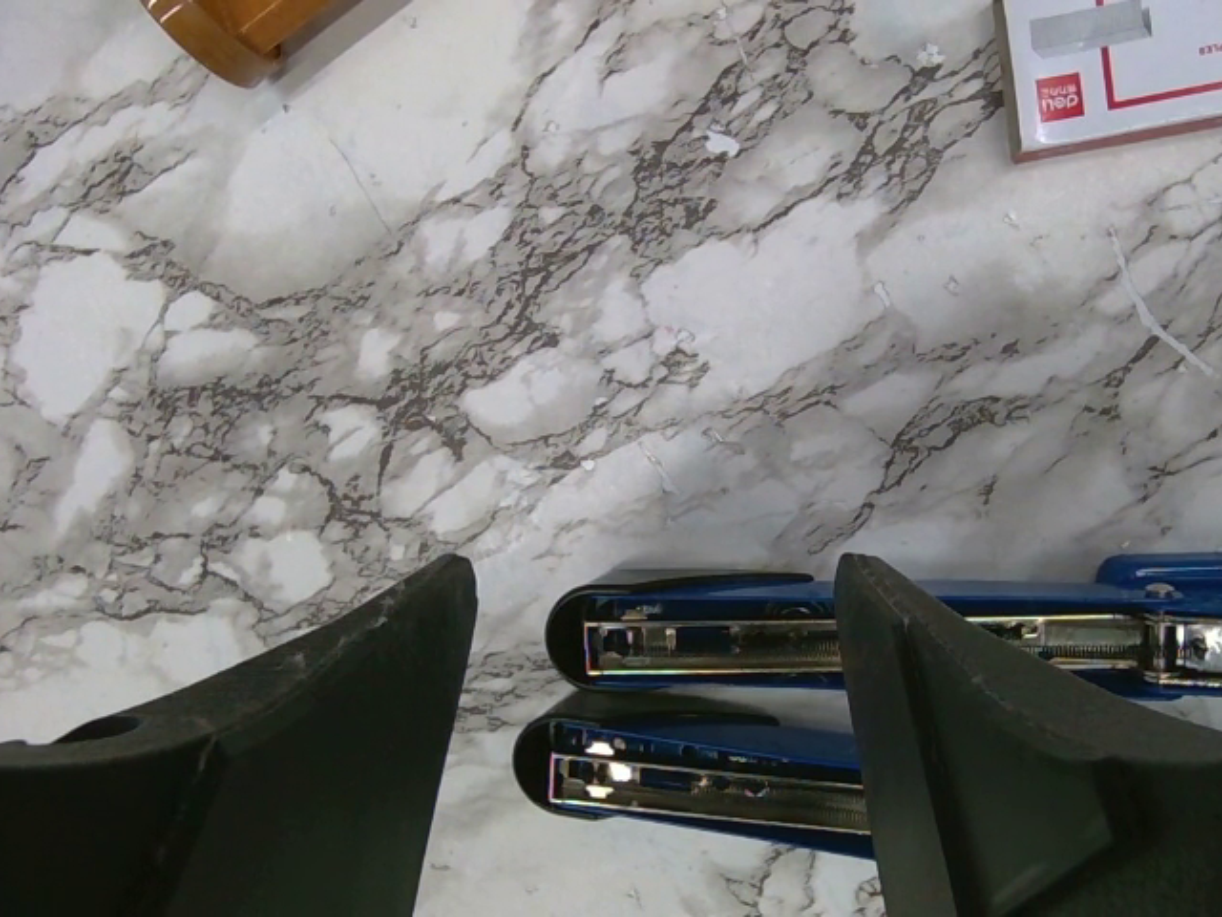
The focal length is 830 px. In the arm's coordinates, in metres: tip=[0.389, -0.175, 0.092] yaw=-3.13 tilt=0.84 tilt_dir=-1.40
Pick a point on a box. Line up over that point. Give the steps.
Box: at (1127, 67)
Going straight down, the gripper lands at: (716, 526)
Error right in the image ≈ 0.097 m
Error up in the image ≈ 0.109 m
Image right, in the arm's axes = (cos(yaw), sin(yaw)) = (cos(-3.13), sin(-3.13)) = (-1.000, -0.012)
Image up, in the arm's axes = (-sin(yaw), cos(yaw)) = (0.012, -1.000)
Move = error right × image right + error up × image up = 0.097 × (-1.000, -0.012) + 0.109 × (0.012, -1.000) = (-0.096, -0.110) m
New position = tip + move = (0.389, -0.175) + (-0.096, -0.110) = (0.293, -0.285) m
Distance to move = √((-0.096)² + (-0.110)²) = 0.146 m
Already lined up (within 0.02 m)? 0.146 ≥ 0.02, so no
